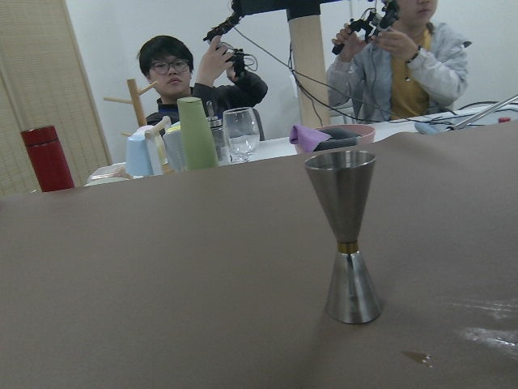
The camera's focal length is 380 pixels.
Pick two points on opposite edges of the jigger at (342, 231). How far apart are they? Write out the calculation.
Real size ≈ 12.3 cm
Endpoints: (339, 152), (346, 323)
Apparent size = √((346 − 339)² + (323 − 152)²) = 171 px
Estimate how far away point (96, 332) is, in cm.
30.2
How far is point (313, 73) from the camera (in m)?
1.26
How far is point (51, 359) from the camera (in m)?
0.28
